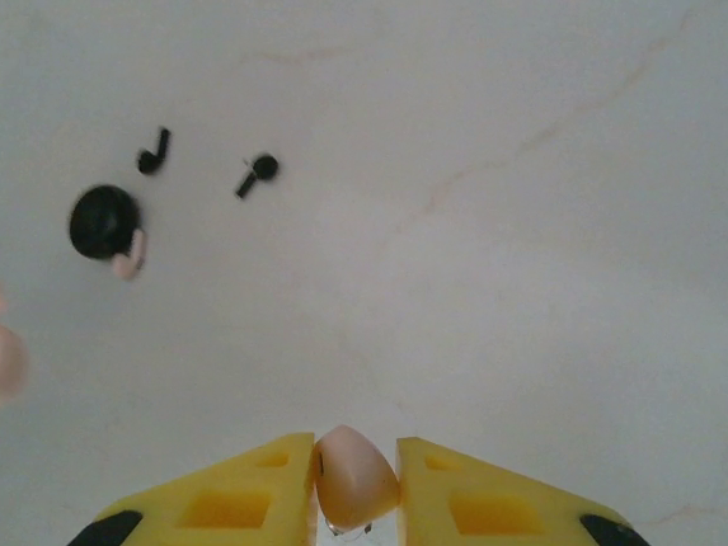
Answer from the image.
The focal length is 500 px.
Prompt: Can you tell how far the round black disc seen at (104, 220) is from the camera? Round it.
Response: Looks like 30 cm.

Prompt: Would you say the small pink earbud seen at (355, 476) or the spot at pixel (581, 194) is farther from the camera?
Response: It would be the spot at pixel (581, 194).

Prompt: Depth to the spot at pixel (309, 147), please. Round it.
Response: About 28 cm.

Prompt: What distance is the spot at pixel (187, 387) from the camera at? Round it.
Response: It's roughly 28 cm from the lens.

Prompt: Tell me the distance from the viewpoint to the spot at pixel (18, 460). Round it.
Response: Maybe 33 cm.

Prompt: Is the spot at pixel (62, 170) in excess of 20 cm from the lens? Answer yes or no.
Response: Yes

